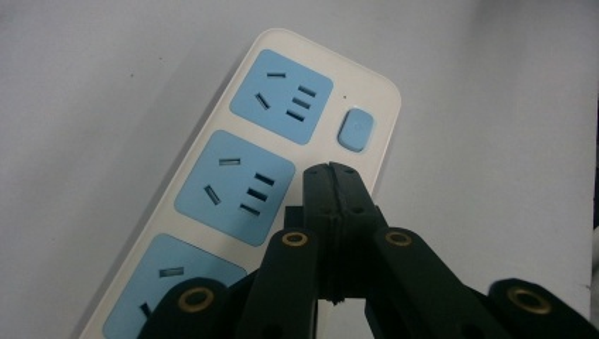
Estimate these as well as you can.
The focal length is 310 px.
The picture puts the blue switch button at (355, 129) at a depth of 12.7 cm.
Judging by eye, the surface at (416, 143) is 16.6 cm from the camera.
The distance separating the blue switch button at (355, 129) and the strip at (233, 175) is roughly 5.3 cm.
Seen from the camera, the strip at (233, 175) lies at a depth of 11.4 cm.
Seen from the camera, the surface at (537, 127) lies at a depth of 18.4 cm.
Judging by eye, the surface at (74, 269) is 12.3 cm from the camera.
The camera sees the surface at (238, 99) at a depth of 12.3 cm.
